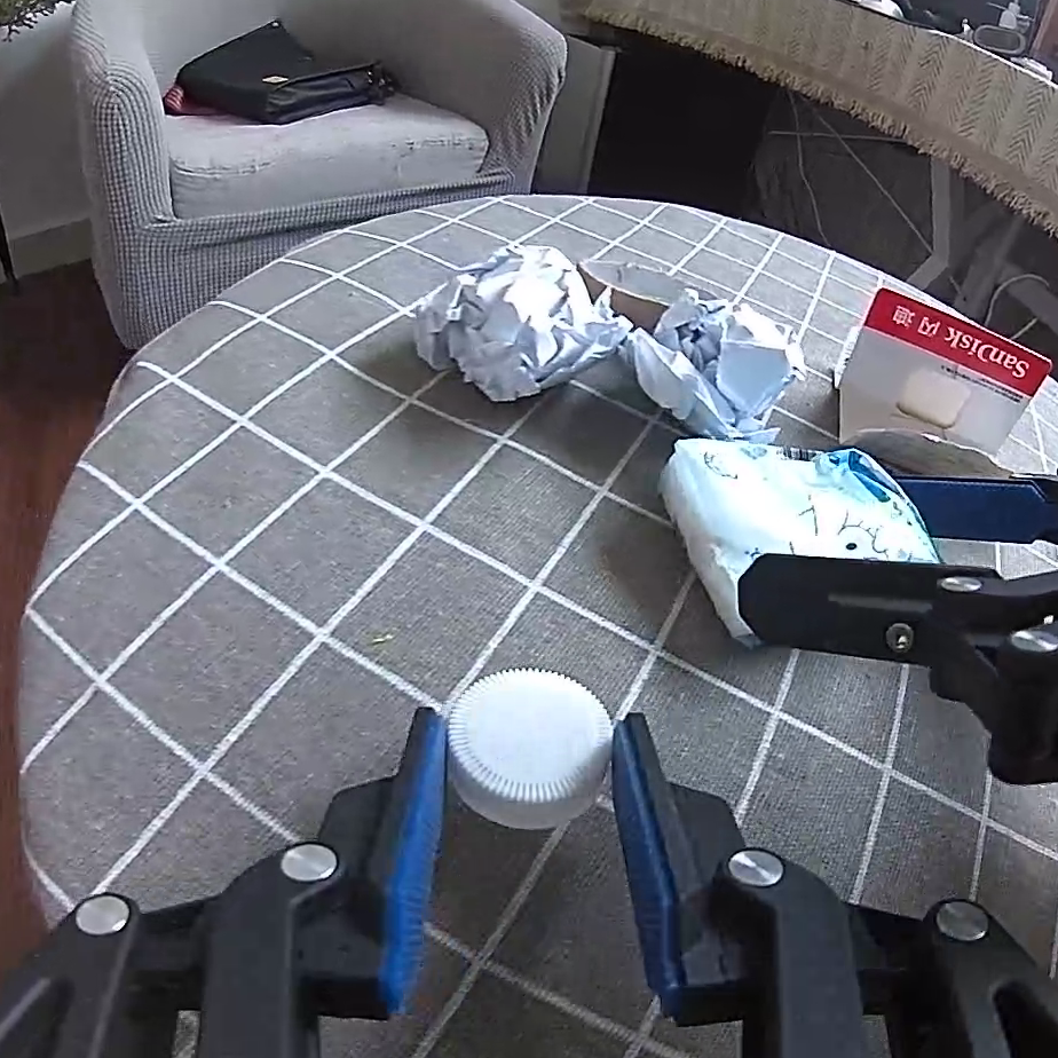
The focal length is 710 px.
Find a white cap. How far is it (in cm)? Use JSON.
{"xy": [529, 764], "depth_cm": 12.0}
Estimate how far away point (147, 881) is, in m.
0.11
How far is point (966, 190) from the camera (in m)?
0.90
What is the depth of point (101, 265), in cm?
82.2
